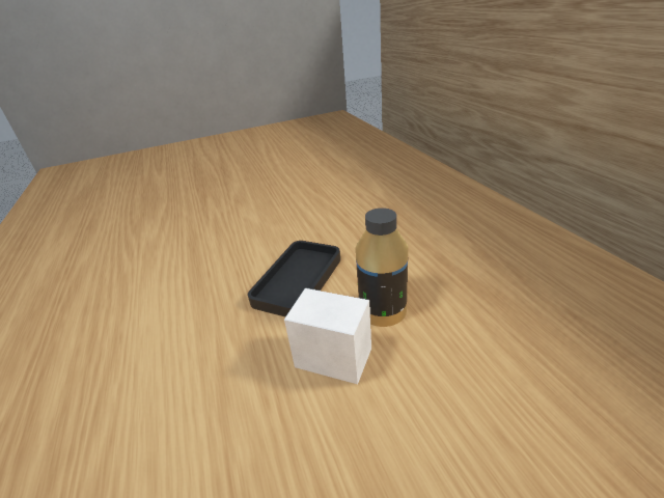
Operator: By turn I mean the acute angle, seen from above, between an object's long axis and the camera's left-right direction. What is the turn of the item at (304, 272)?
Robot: 66°
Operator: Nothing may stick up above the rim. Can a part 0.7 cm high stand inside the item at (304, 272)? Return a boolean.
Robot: true
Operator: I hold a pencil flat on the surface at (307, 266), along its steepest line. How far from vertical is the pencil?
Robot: 90°
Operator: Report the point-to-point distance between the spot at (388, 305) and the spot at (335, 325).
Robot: 8.6 cm
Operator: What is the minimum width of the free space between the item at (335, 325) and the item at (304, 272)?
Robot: 3.2 cm
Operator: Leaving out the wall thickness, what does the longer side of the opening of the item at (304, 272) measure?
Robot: 12.1 cm
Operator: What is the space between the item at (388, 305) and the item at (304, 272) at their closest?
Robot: 5.6 cm
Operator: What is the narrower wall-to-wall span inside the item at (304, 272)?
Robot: 6.4 cm
